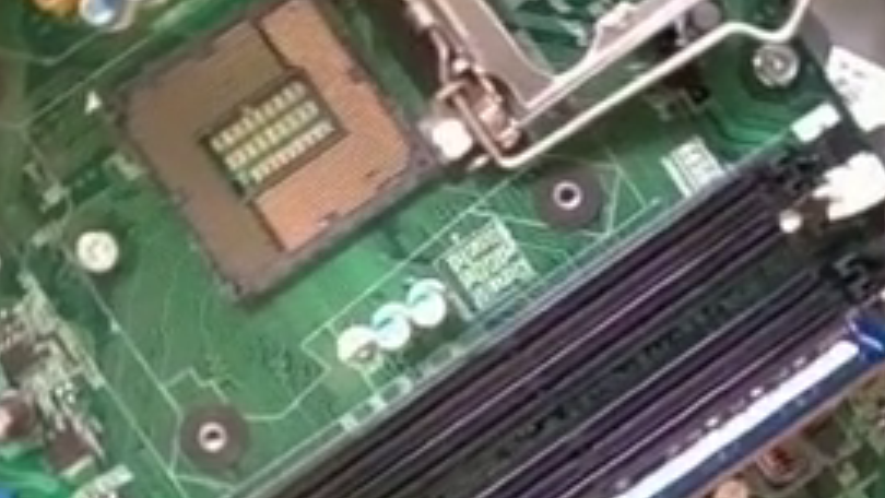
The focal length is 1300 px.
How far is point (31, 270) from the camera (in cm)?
22.4
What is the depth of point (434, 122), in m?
0.225
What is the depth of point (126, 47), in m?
0.223
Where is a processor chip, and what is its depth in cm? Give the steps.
Pixel: (263, 129)
Edge pixels: (206, 45), (341, 238)
Size in the image = sqrt((341 - 206)**2 + (238 - 45)**2) = 236 px
Physical size ~ 4.0 cm
Distance = focal length * physical size / size in the image = 1300 * 4.0 / 236 = 22.0 cm
